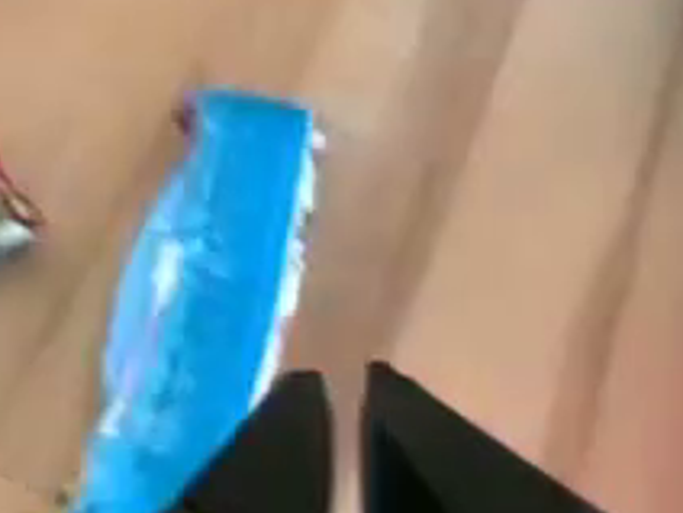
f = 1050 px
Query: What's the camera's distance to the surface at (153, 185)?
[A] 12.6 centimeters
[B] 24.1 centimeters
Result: [B] 24.1 centimeters
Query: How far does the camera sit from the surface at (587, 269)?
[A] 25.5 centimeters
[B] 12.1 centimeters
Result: [A] 25.5 centimeters
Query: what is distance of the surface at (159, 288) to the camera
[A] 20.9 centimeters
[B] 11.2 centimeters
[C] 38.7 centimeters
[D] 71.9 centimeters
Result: [A] 20.9 centimeters
